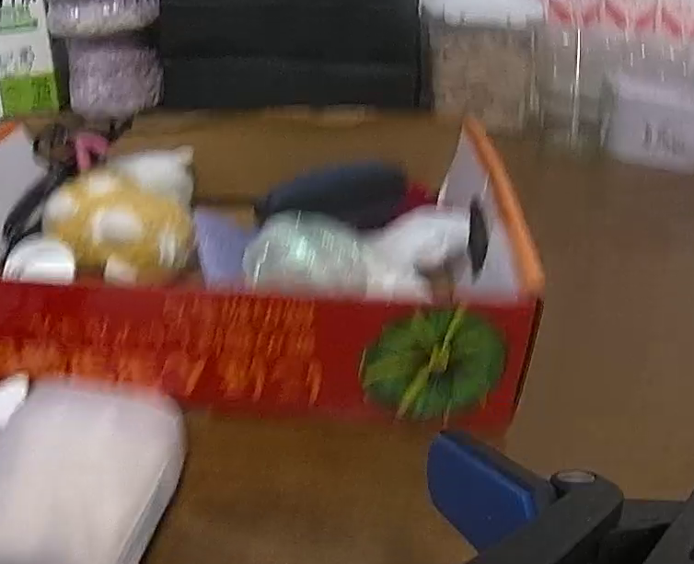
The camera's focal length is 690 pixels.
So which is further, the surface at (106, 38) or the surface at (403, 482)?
surface at (106, 38)
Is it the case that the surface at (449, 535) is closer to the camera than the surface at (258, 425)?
yes
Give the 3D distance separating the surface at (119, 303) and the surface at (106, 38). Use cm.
49.2
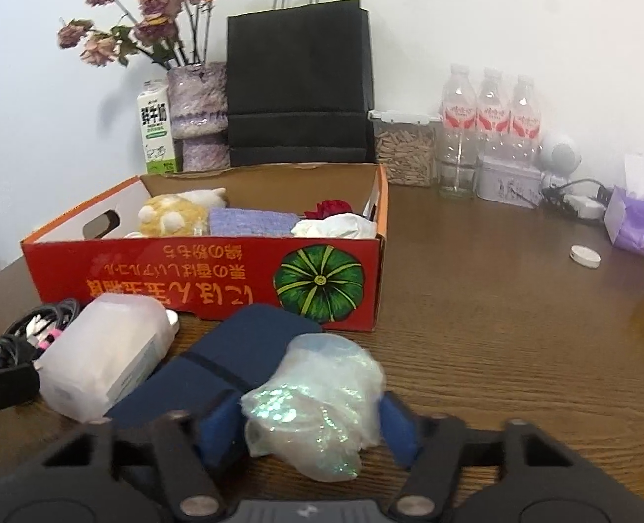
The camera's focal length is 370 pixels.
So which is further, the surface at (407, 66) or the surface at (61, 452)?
surface at (407, 66)
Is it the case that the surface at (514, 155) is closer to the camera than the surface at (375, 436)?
no
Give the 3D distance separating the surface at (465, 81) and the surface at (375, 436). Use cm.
63.3
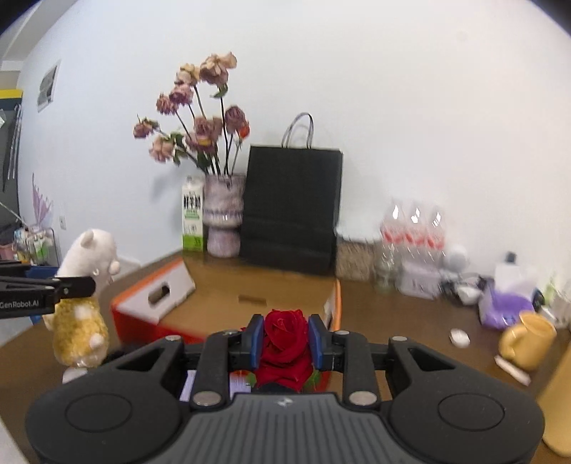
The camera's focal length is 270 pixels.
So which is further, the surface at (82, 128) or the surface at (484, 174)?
surface at (82, 128)
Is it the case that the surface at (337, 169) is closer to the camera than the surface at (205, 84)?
yes
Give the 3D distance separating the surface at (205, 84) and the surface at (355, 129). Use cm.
53.9
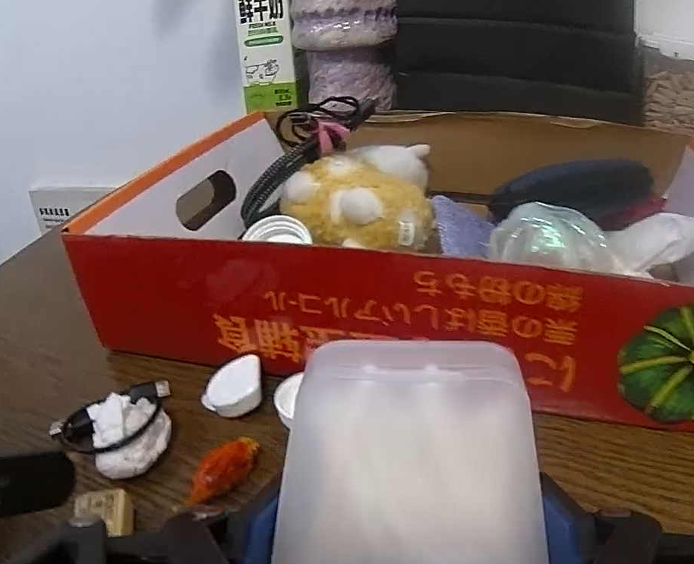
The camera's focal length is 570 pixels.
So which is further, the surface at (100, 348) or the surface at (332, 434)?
surface at (100, 348)
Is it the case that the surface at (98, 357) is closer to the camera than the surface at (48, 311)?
yes
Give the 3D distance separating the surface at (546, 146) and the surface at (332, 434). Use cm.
31.5
